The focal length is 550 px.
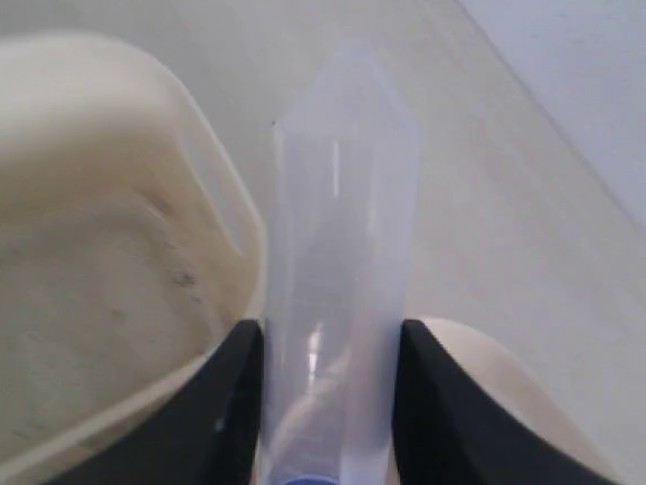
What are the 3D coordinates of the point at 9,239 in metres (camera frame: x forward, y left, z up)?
(0.374, 0.208, 0.002)

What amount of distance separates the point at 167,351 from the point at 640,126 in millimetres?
437

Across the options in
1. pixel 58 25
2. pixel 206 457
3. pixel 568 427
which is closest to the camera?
pixel 206 457

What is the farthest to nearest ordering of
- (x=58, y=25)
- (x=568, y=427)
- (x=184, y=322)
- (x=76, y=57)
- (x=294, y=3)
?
(x=294, y=3) → (x=58, y=25) → (x=184, y=322) → (x=76, y=57) → (x=568, y=427)

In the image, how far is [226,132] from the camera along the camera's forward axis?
0.45m

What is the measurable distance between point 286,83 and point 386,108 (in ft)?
0.31

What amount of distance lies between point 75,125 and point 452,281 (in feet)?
0.95

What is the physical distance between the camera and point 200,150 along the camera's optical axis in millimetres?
310

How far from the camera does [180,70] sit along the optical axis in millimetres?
469

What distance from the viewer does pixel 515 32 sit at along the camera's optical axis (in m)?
0.56

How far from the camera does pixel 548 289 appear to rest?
454 millimetres

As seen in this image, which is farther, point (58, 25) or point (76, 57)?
point (58, 25)

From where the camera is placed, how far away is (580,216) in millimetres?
499

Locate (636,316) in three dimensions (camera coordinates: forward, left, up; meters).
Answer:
(0.462, -0.261, -0.062)

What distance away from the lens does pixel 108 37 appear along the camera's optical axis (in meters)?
0.47

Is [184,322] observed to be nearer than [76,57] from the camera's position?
No

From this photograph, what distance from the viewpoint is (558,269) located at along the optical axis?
46.6 cm

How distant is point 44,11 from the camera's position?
463mm

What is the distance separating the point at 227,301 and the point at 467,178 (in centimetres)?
24.5

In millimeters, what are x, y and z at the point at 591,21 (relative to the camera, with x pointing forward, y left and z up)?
(485, -241, 198)

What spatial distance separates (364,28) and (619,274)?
0.33m

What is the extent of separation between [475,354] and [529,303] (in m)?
0.19

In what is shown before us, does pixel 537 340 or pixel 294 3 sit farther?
pixel 294 3
